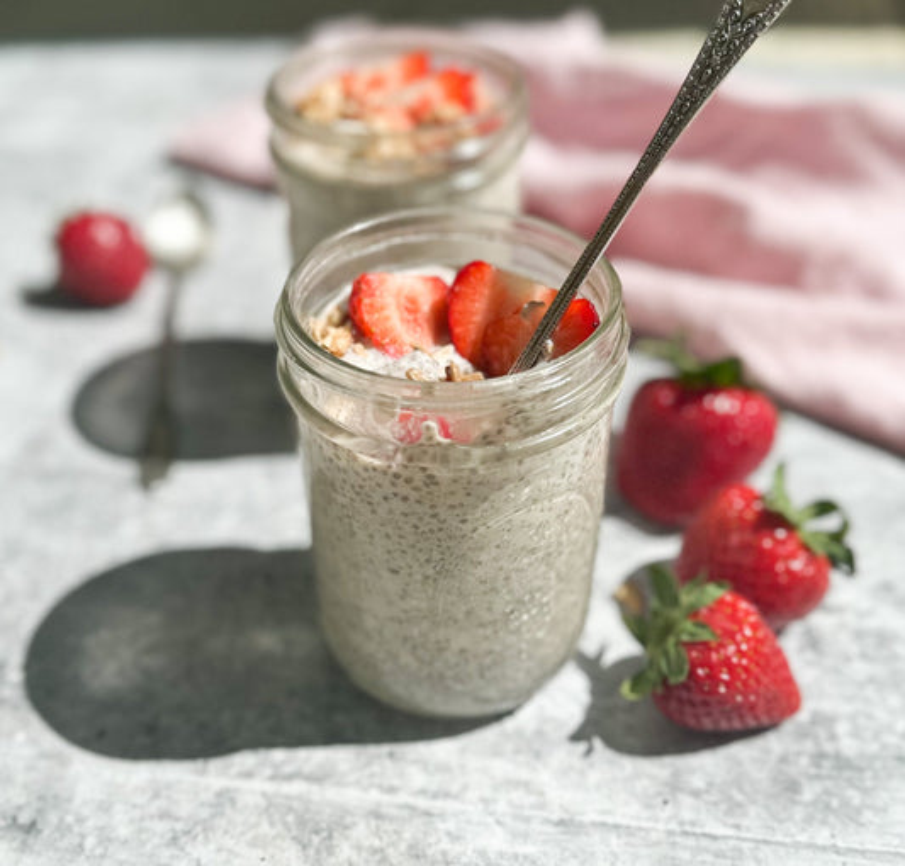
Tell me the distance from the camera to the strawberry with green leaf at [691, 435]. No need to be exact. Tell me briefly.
It's 43 cm away.
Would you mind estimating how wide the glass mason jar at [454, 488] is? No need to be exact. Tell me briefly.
About 6 cm across.
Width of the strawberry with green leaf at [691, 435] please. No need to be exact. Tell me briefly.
Probably around 3 cm.
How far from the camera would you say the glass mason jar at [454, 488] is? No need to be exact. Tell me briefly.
Looks like 34 cm.
